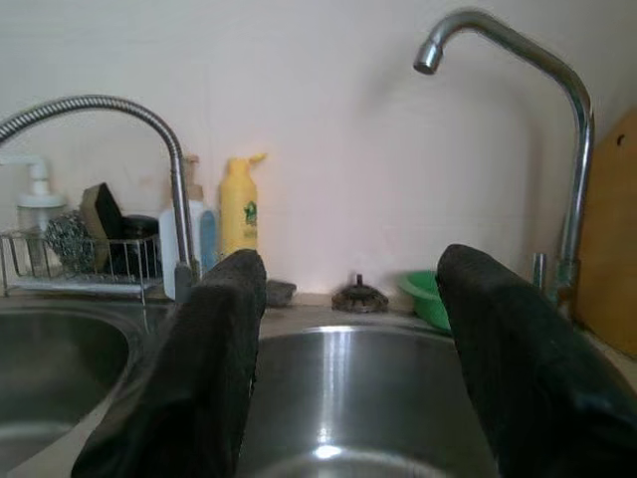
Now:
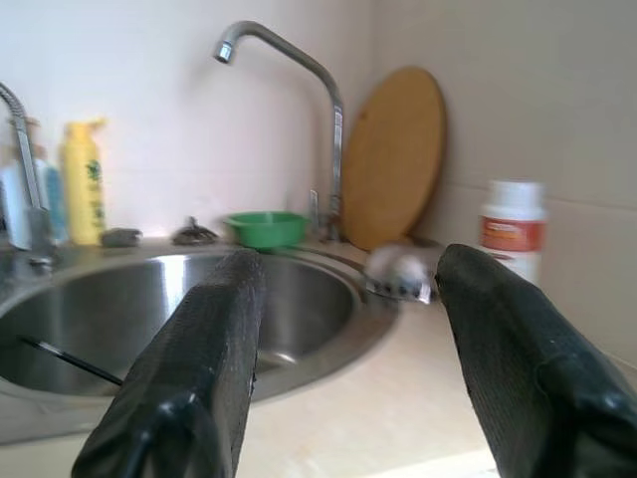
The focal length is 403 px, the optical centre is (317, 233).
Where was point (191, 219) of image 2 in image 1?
[357, 277]
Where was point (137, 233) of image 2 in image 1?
[293, 290]
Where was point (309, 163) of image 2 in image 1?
[519, 207]
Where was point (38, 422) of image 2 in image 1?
out of view
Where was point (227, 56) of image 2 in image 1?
[431, 61]
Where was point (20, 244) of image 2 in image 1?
[170, 294]
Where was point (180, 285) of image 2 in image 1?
[342, 372]
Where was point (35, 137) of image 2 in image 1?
[195, 176]
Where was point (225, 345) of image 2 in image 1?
on the gripper
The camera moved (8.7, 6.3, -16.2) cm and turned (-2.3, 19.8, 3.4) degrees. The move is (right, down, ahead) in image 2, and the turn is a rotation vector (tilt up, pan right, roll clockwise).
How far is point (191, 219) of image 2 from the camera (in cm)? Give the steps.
In image 1: (357, 277)
Lens distortion: small
Corrected for the turn = (357, 277) rotated by (2.3, -19.8, -3.4) degrees = (218, 263)
Shift in y = 263 − 219 = 44 px
Pixels from centre = 263 − 233 = 30 px
Depth = (focal length × move down − pixels from centre × move ahead) / shift = (403 × 6.3 − 30 × (-16.2)) / 44 = (2538.9 − (-486)) / 44 = 3024.9 / 44 = 68.7 cm
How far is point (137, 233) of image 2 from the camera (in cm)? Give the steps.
In image 1: (293, 290)
Lens distortion: small
Corrected for the turn = (293, 290) rotated by (2.3, -19.8, -3.4) degrees = (148, 283)
Shift in y = 283 − 233 = 50 px
Pixels from centre = 283 − 233 = 50 px
Depth = (focal length × move down − pixels from centre × move ahead) / shift = (403 × 6.3 − 50 × (-16.2)) / 50 = (2538.9 − (-810)) / 50 = 3348.9 / 50 = 67.0 cm
